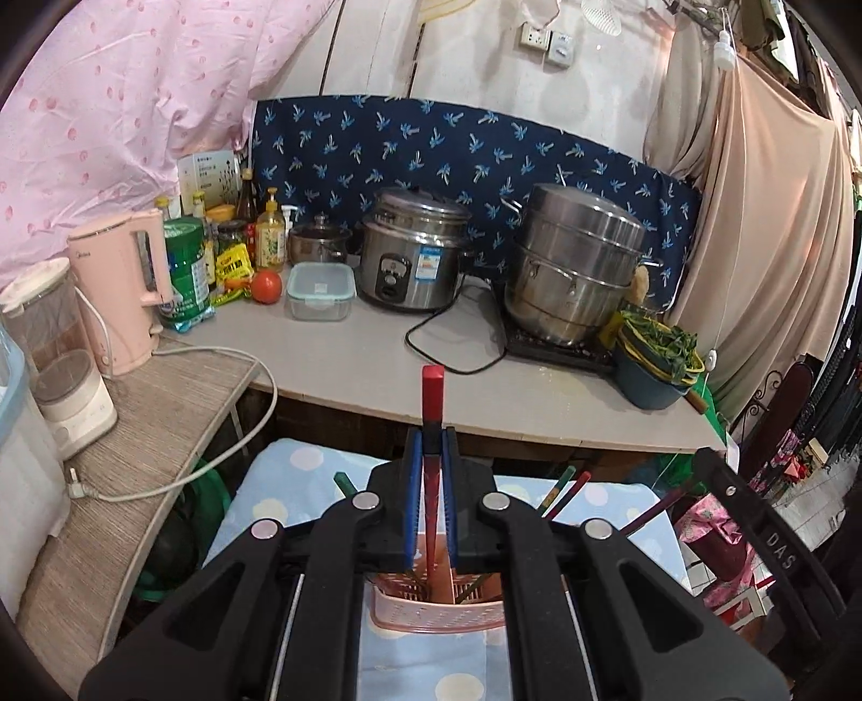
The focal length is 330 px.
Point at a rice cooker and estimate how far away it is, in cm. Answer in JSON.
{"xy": [412, 259], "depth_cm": 66.4}
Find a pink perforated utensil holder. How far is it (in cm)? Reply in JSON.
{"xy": [437, 612], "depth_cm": 20.0}
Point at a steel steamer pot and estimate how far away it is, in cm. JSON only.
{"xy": [577, 265], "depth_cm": 57.2}
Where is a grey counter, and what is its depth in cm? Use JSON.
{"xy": [350, 356], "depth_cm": 58.3}
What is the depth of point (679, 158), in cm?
69.6
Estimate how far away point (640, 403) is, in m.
0.619
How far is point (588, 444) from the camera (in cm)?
51.7
